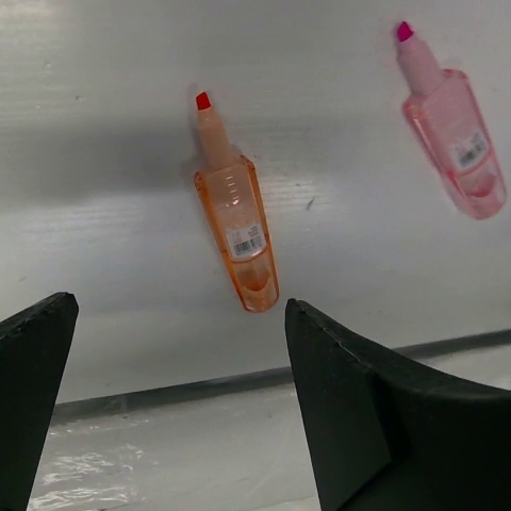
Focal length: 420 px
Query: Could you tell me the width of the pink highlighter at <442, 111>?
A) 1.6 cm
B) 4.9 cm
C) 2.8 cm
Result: C)
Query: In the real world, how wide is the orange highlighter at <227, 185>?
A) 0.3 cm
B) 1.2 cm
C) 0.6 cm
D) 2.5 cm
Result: D)
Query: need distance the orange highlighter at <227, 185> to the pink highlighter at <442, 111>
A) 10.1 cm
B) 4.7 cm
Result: A)
